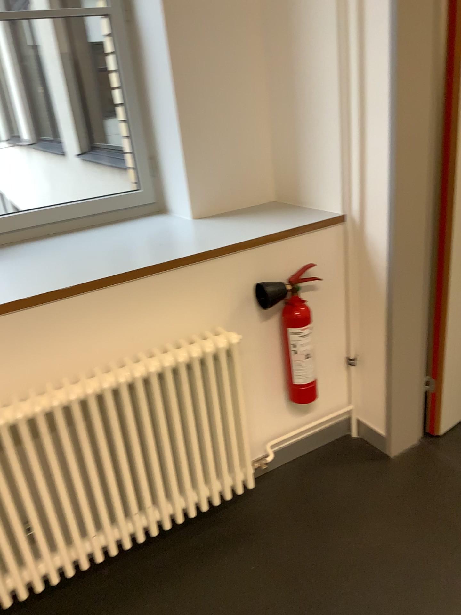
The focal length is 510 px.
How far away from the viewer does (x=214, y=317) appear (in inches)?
68.3

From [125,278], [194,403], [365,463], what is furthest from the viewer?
[365,463]

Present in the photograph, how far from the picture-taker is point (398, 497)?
1847mm

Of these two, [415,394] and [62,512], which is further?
[415,394]

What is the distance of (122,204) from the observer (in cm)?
223

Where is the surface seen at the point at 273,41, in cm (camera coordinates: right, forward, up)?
(17, 200, 102)

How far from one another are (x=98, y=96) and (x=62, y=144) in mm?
620

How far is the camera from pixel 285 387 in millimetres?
1932

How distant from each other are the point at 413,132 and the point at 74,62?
12.2ft

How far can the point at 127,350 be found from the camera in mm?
1618

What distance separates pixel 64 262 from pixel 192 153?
0.68 meters

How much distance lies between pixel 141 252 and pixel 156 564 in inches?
40.8

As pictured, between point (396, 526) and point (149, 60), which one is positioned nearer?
point (396, 526)

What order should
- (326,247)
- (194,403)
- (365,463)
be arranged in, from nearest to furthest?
(194,403) → (326,247) → (365,463)

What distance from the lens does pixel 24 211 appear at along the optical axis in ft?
6.77

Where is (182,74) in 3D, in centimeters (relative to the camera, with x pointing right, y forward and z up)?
(-18, 190, 84)

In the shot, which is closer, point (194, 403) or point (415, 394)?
point (194, 403)

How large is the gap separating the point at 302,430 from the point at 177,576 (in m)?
0.74

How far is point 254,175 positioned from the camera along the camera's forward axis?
2.18 m

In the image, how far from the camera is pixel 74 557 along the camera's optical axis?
158cm

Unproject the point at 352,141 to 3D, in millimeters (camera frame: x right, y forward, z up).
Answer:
(431, 1777, 554)

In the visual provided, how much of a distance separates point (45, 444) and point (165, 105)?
1375mm

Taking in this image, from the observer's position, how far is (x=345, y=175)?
6.06 ft
